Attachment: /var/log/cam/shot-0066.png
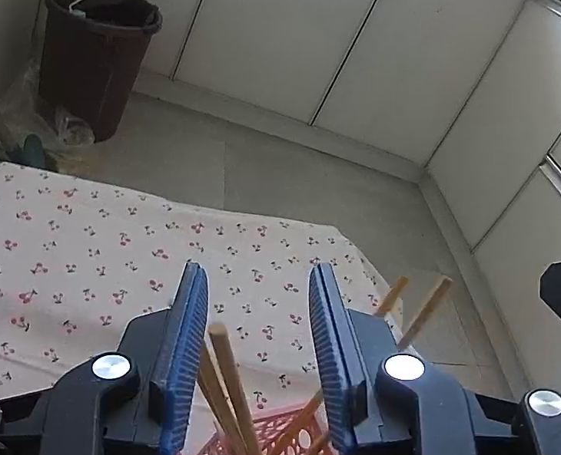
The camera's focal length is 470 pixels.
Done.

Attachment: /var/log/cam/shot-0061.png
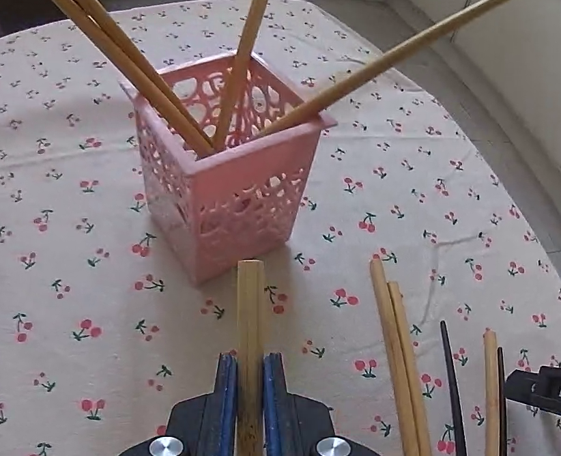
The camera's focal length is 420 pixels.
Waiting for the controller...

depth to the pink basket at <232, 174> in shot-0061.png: 7 inches
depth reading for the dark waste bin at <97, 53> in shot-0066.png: 32 inches
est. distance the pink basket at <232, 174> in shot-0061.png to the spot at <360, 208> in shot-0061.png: 6 inches
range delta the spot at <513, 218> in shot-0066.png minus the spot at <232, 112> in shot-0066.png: -9 inches
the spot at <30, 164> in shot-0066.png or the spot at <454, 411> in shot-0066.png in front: The spot at <454, 411> in shot-0066.png
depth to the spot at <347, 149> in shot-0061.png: 13 inches
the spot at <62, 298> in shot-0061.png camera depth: 9 inches
